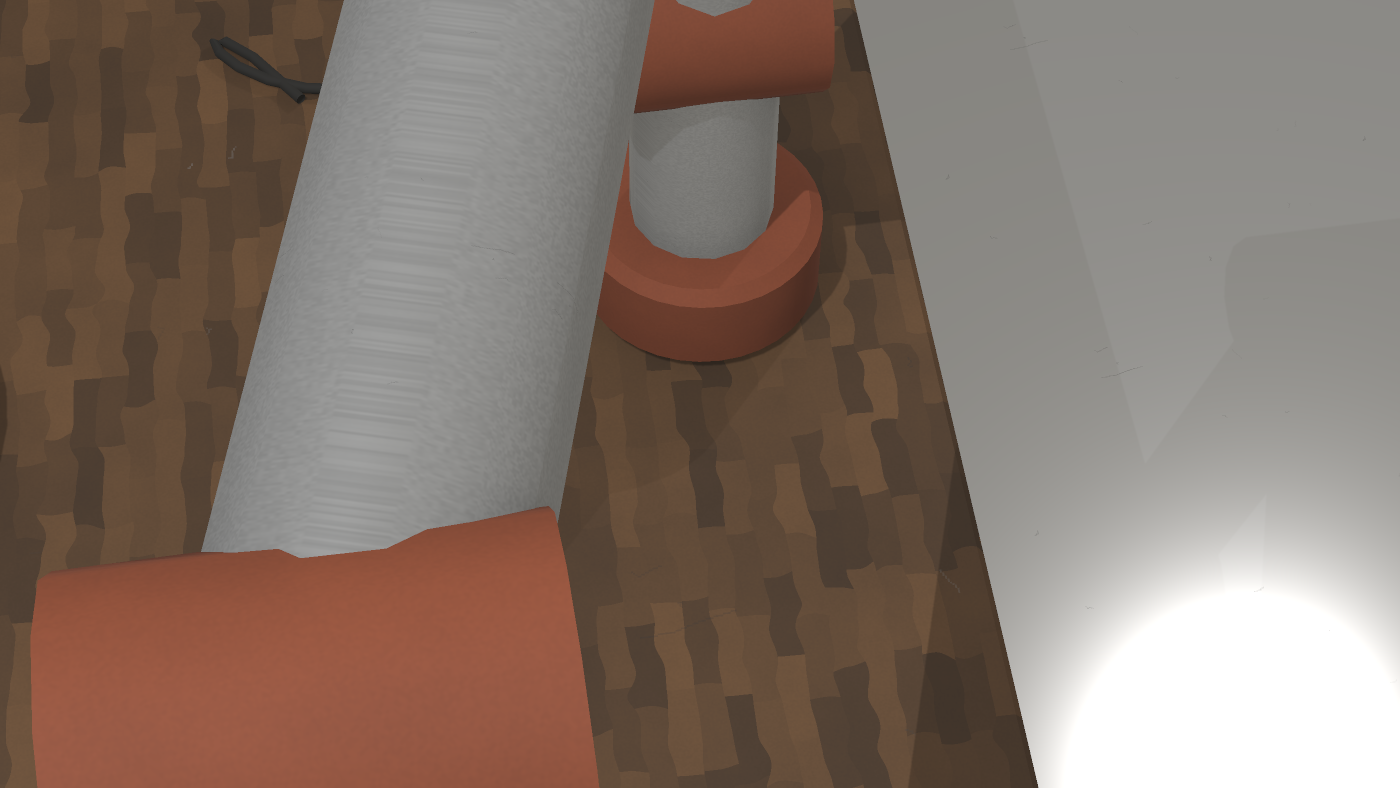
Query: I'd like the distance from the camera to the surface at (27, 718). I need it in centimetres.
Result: 74.7 centimeters.
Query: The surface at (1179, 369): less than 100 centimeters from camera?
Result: Nope
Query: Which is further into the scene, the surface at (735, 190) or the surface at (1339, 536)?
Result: The surface at (1339, 536).
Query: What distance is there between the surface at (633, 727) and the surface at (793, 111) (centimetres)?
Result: That's roughly 24.2 centimeters.
